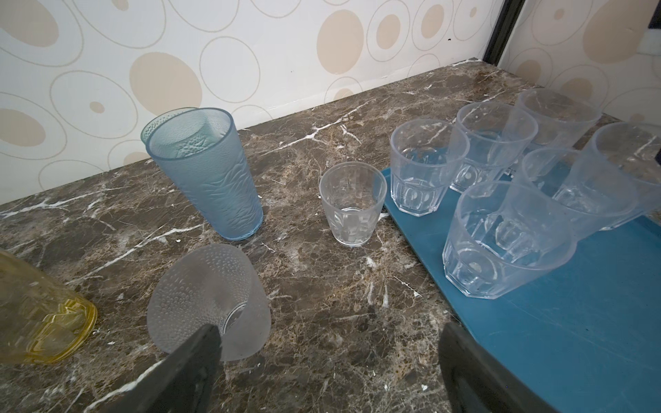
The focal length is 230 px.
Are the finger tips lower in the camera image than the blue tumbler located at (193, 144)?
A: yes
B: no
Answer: A
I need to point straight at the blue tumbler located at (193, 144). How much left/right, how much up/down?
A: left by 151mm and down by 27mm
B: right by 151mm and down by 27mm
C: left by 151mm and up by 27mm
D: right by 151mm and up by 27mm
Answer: C
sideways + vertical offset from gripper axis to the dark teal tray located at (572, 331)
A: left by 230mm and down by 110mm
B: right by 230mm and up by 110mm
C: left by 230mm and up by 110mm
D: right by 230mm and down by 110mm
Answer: D
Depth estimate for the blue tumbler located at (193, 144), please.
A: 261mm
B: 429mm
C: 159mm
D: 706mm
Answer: A
